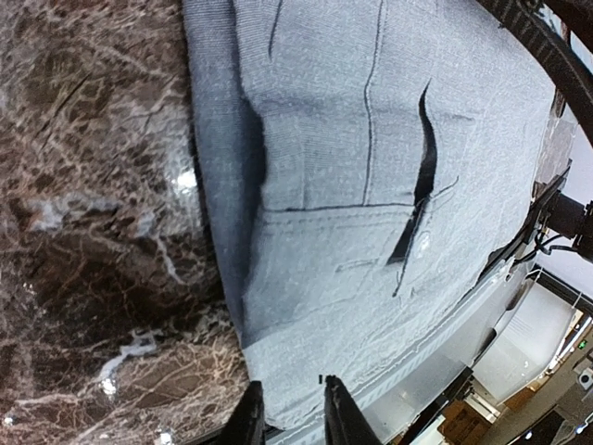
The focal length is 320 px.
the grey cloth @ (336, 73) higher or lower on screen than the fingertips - Higher.
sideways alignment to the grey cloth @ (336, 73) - 10 mm to the right.
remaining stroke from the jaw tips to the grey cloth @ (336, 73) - 24 mm.
